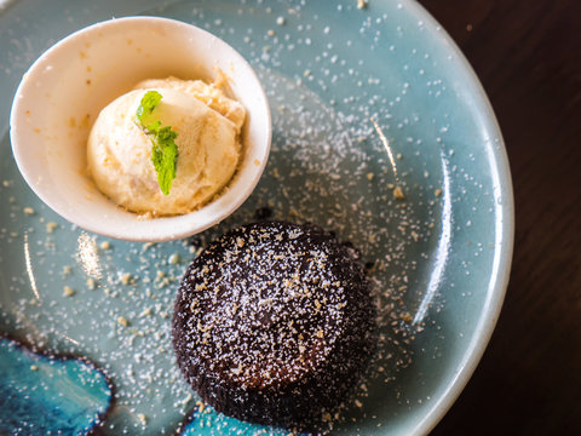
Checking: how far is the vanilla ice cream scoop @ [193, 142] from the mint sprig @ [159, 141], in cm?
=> 1.2cm
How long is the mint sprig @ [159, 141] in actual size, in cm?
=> 3.5cm
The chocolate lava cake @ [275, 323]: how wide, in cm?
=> 7.3cm
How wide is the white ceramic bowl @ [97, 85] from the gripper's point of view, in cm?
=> 9.0cm
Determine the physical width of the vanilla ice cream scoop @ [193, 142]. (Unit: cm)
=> 5.6cm
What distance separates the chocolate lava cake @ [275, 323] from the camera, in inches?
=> 11.4in
